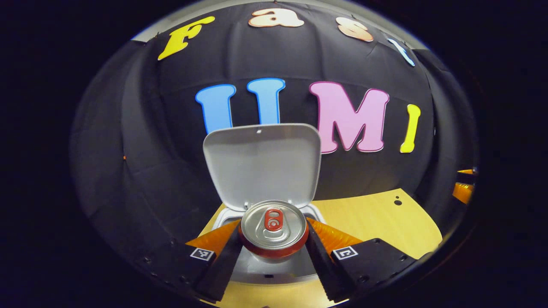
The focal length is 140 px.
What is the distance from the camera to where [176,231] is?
53.6cm

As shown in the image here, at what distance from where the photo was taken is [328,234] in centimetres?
9.8

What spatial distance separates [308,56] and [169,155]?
0.780 m

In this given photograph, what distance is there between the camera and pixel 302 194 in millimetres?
278

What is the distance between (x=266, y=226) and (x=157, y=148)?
700mm

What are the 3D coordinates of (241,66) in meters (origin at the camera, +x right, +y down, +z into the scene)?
(-0.118, -0.372, 0.378)

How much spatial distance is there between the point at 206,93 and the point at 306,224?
0.539 m

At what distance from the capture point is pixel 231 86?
1.343 ft

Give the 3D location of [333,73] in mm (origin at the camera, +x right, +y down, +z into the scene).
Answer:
(213, -342, 369)

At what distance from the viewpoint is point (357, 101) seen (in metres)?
0.403

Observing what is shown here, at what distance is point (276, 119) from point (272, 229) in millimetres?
420

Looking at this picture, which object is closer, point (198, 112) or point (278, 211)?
point (278, 211)

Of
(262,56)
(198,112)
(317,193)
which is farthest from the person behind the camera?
(317,193)

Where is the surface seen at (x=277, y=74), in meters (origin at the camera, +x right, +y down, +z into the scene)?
(0.010, -0.322, 0.391)

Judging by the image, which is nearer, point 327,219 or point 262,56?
point 262,56

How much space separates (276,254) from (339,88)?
1.750 ft

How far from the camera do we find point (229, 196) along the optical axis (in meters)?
0.272

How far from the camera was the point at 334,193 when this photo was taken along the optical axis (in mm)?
626

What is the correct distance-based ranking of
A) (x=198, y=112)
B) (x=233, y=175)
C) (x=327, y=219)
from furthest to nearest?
1. (x=327, y=219)
2. (x=198, y=112)
3. (x=233, y=175)

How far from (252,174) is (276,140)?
0.284 feet

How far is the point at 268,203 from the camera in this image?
0.128 meters

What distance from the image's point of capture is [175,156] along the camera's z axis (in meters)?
0.547

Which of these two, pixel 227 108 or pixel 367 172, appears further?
pixel 367 172
